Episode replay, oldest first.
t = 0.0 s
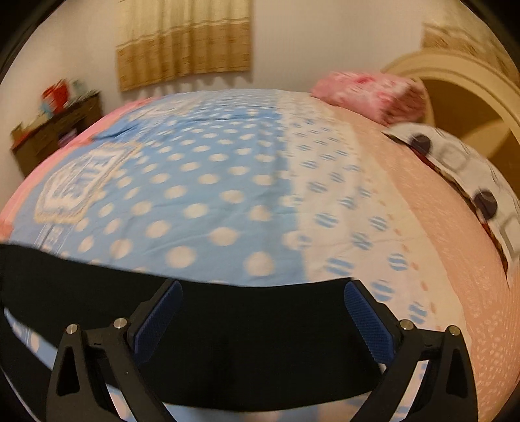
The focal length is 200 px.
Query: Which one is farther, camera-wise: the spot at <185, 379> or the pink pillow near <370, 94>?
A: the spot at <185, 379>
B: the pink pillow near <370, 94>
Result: B
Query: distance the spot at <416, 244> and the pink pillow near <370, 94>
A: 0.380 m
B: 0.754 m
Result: B
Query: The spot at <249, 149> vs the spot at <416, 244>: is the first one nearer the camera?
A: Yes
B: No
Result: B
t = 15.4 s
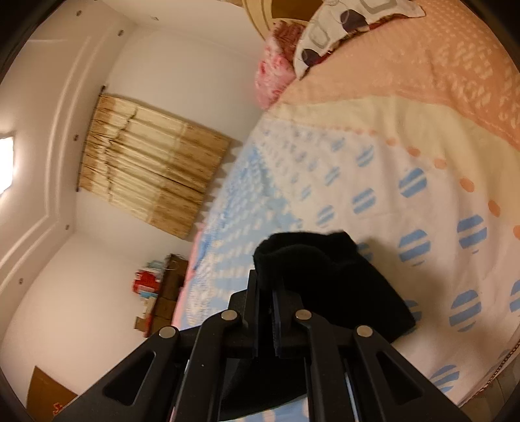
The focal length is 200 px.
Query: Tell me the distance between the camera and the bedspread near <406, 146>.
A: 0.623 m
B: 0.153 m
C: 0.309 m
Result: B
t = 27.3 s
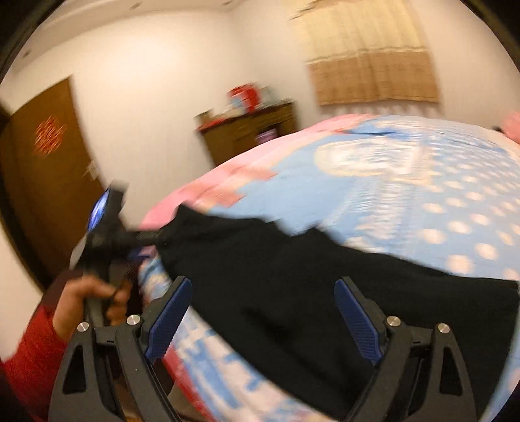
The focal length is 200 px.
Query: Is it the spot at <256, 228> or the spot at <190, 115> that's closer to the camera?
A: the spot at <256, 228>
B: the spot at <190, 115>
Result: A
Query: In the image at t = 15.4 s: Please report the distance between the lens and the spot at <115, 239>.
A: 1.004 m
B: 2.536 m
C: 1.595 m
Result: B
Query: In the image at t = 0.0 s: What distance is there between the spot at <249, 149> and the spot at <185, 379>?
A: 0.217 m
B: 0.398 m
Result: B
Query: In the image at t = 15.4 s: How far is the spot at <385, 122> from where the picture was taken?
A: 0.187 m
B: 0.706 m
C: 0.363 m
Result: A
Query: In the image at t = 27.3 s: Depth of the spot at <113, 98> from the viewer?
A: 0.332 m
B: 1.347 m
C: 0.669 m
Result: B
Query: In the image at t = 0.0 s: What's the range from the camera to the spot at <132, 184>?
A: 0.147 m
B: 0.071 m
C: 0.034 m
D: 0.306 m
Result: D
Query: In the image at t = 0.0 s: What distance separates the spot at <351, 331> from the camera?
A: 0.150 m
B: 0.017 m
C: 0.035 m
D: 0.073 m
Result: A
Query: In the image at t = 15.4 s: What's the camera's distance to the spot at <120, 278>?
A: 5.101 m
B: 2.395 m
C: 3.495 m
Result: B
